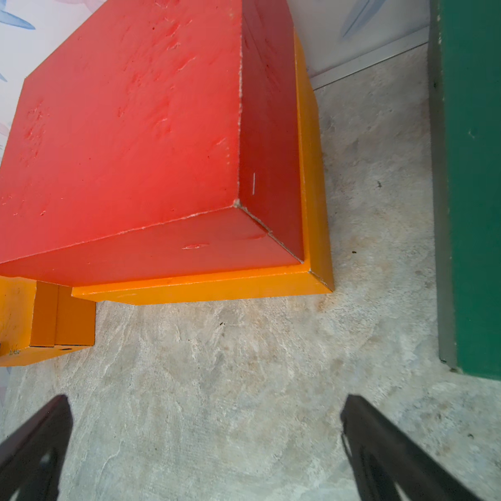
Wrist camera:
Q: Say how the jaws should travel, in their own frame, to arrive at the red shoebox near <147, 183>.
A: 4.4 cm left; 4.5 cm up; 11.1 cm forward
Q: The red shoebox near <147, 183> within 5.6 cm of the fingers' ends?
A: no
